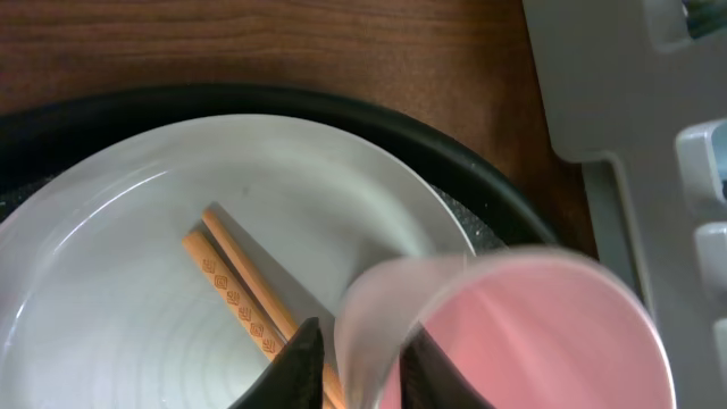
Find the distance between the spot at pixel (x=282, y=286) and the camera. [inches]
5.8 inches
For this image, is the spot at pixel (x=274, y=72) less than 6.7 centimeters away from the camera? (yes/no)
no
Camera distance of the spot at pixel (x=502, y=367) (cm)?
12.0 centimeters
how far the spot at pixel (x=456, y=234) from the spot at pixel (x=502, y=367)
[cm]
5.4 centimeters
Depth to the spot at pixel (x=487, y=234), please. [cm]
18.5 centimeters
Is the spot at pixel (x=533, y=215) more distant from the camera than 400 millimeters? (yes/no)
no
